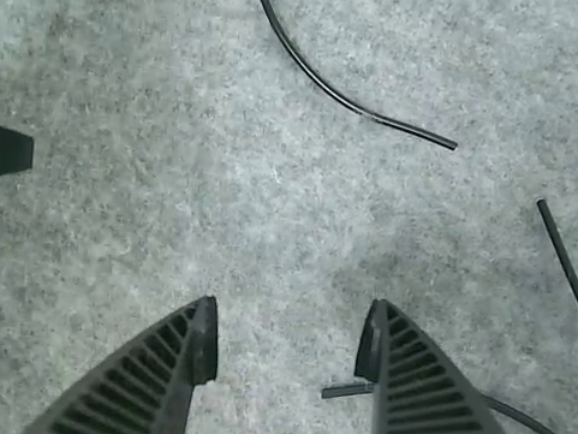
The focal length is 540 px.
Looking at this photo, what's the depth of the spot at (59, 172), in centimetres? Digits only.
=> 21
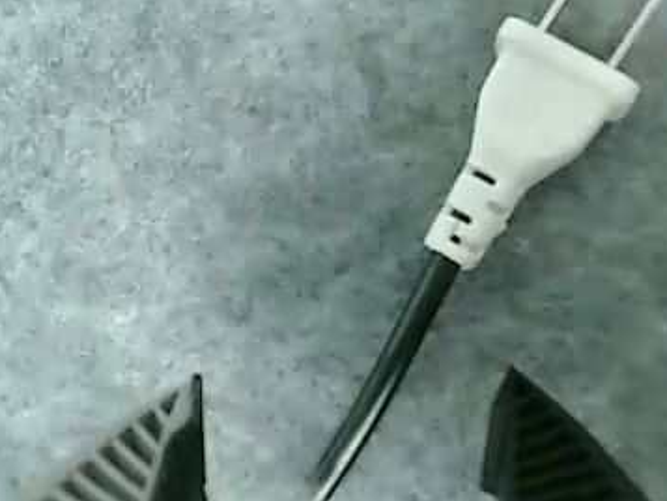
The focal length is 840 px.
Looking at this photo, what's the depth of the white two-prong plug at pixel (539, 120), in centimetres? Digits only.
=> 14
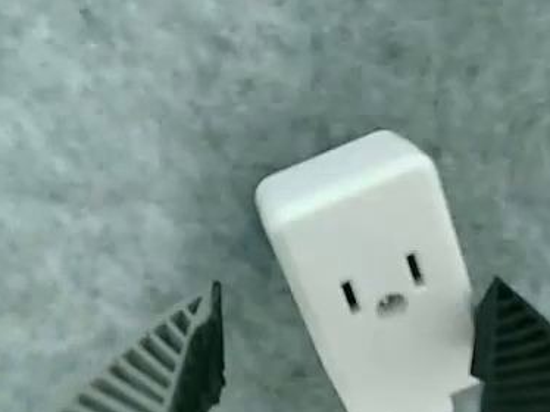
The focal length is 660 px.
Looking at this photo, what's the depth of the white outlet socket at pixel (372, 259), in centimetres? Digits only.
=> 11
